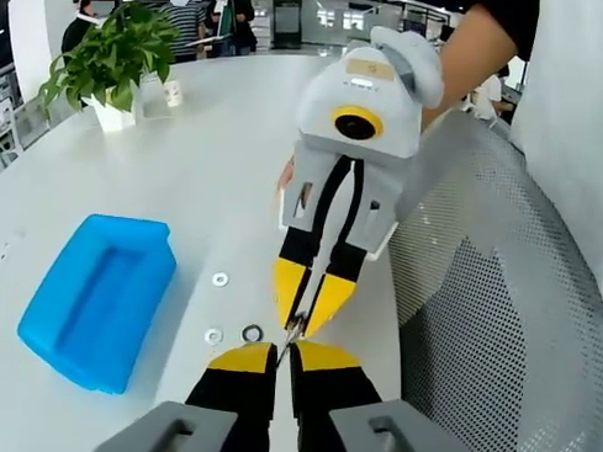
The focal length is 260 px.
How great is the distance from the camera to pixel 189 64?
129.4 centimetres

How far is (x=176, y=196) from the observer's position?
0.33 m

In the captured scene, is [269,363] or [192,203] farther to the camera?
[192,203]

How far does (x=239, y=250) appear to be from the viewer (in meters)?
0.27

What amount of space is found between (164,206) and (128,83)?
36.8cm

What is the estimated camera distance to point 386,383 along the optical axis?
17.6cm

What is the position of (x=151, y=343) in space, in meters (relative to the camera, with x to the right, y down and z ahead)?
(-0.132, 0.105, 0.186)

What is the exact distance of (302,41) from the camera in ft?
15.12

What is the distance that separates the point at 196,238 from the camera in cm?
28.0

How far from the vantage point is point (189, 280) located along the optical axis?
23.9 cm

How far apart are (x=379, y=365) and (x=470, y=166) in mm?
215

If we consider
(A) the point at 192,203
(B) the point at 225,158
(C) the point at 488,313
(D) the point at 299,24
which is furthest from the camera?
(D) the point at 299,24

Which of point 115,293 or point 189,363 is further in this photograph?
point 115,293

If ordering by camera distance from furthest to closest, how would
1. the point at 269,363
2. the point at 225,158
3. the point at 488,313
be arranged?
the point at 225,158, the point at 488,313, the point at 269,363

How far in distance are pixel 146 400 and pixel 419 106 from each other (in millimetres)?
291

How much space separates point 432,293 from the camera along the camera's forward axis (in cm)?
23.2

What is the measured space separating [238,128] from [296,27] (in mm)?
5593

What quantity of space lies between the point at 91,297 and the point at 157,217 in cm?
13.7

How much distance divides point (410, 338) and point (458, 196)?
154 millimetres

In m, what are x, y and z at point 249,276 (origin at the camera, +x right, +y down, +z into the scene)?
(-0.050, 0.050, 0.248)

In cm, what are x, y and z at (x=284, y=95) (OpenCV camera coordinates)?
(-4.4, -37.5, 68.0)

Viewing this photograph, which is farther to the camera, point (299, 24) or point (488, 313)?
point (299, 24)

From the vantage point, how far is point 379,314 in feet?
0.73
